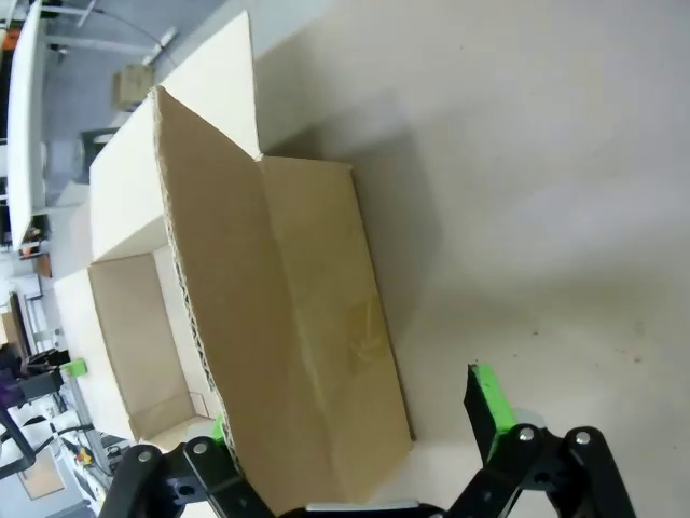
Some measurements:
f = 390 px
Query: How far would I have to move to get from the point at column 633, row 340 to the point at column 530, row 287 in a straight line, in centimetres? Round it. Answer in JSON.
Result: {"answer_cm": 8}
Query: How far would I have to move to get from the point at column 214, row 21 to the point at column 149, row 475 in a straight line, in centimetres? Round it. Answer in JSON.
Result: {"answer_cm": 203}
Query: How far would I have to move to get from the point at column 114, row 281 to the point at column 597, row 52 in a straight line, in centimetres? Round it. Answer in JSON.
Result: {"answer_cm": 56}
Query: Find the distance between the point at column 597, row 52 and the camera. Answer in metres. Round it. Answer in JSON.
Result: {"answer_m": 0.19}
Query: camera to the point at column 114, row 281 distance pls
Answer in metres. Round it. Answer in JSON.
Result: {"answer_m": 0.45}
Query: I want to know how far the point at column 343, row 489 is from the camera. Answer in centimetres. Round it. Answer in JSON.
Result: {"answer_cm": 23}
